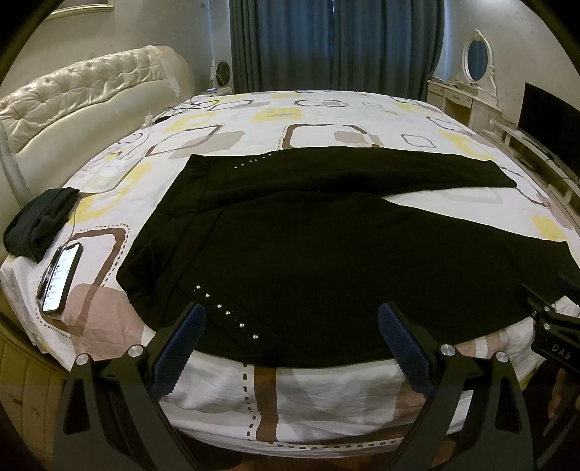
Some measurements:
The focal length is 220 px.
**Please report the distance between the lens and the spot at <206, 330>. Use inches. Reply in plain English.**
Depth: 6.9 inches.

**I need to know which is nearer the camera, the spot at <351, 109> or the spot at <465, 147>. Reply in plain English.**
The spot at <465, 147> is nearer the lens.

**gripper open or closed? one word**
Open

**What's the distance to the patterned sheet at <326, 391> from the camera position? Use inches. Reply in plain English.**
Approximately 6.2 inches.

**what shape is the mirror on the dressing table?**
Oval, taller than wide

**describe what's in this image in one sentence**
A wrist camera view of a bedroom, with a black garment laid out on a bed with a patterned sheet, a phone and a dark bundled cloth on the left, and curtains, a dressing table and a TV in the background.

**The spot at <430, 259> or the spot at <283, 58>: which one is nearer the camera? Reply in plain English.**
The spot at <430, 259>, I think.

